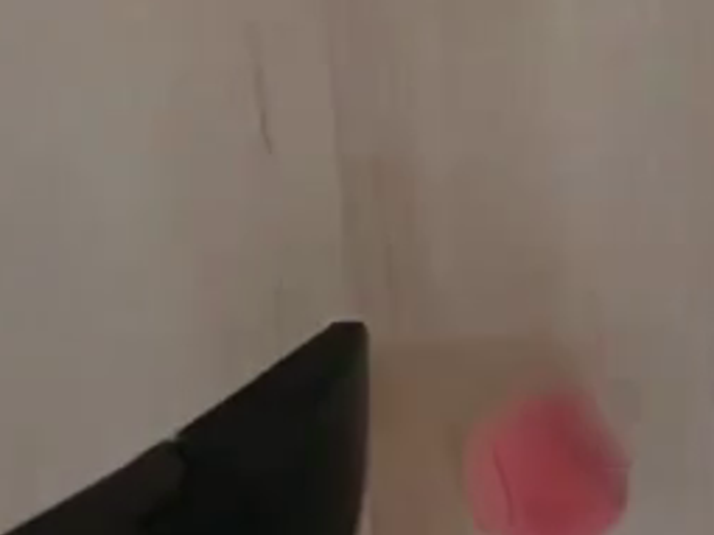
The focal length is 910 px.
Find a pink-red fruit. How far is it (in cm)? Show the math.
Position in the image: (544, 477)
Endpoints: (470, 490), (626, 459)
Apparent size = √((626 − 470)² + (490 − 459)²) = 159 px
True size ≈ 3.2 cm
Distance from the camera = focal length × true size / apparent size = 910 × 3.2 / 159 = 18.3 cm
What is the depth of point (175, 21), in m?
0.180
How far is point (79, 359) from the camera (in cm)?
17.9
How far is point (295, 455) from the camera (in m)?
0.074
